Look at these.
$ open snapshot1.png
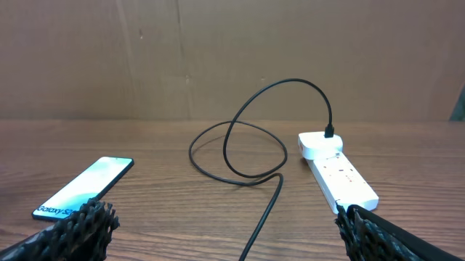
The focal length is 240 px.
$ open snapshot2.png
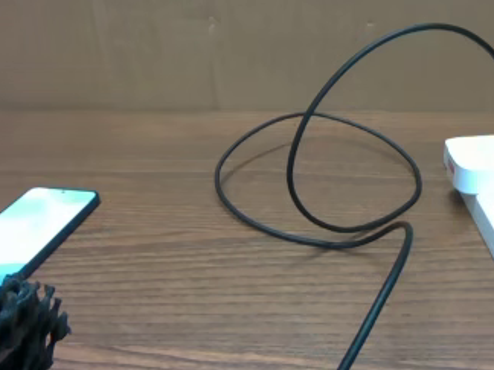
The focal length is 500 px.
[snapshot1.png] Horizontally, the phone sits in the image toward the left.
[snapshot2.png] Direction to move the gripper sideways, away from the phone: right.
